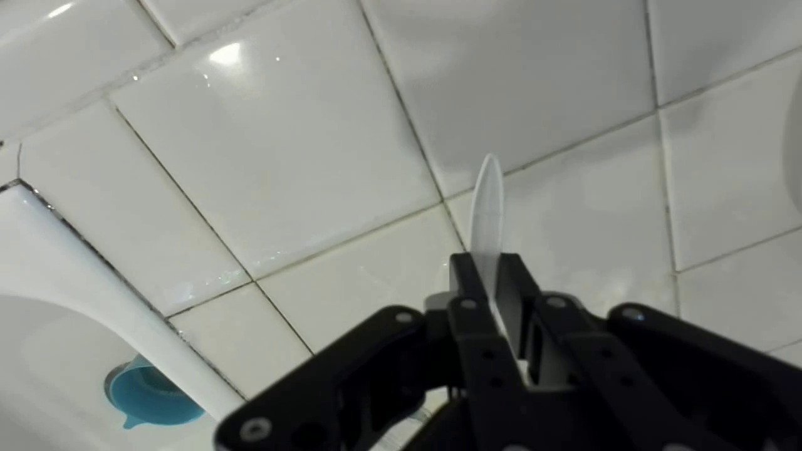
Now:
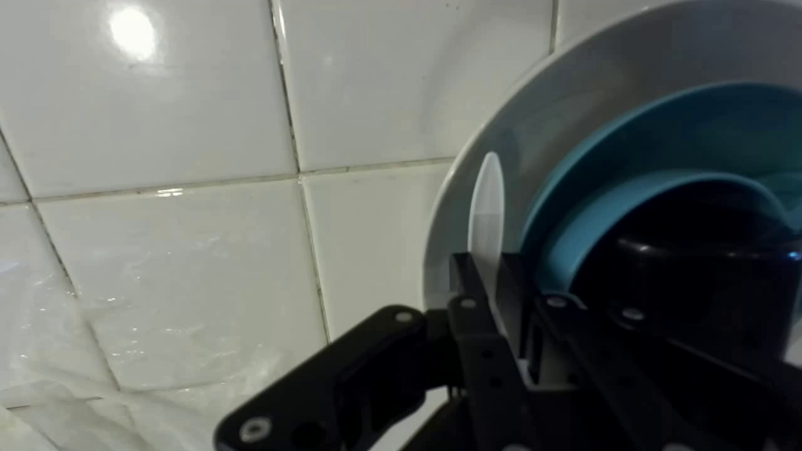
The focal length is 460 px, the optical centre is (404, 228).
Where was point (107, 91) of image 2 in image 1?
[502, 90]
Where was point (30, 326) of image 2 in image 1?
hidden
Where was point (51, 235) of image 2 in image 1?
[456, 226]
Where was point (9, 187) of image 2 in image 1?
[428, 196]
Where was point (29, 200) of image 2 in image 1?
[441, 202]
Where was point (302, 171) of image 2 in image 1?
[660, 107]
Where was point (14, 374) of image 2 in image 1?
hidden
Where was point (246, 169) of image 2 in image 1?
[612, 120]
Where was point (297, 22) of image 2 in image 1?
out of view
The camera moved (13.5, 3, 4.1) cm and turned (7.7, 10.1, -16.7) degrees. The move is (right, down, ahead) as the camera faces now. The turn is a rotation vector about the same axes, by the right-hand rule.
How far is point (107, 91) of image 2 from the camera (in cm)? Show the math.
Same point in image 1: (502, 90)
Lens distortion: small
Without the rotation = (502, 90) rotated by (-7.7, -10.1, 16.7) degrees = (444, 178)
Shift in x = 444 - 107 = 337 px
Pixels from centre = 444 - 404 = 40 px
Depth = (focal length * move right - pixels from centre * move ahead) / shift = (460 * 13.5 - 40 * 4.1) / 337 = (6210 - 164) / 337 = 6046 / 337 = 17.9 cm
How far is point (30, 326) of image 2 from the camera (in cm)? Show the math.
Same point in image 1: hidden, so can't triangulate
Estimated depth: about 22.1 cm
